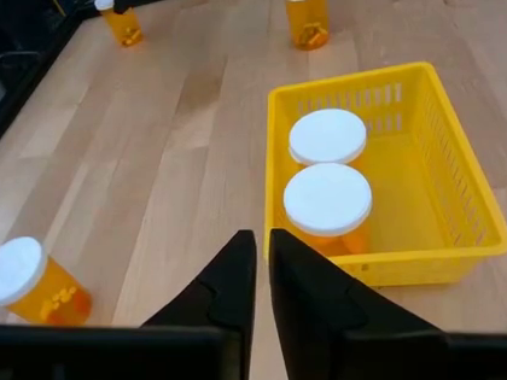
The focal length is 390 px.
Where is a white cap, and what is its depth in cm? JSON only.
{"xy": [327, 196], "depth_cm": 20.4}
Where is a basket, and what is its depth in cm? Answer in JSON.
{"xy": [438, 223], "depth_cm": 24.4}
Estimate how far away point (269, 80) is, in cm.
39.7
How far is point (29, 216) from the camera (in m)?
0.36
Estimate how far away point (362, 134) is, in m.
0.23
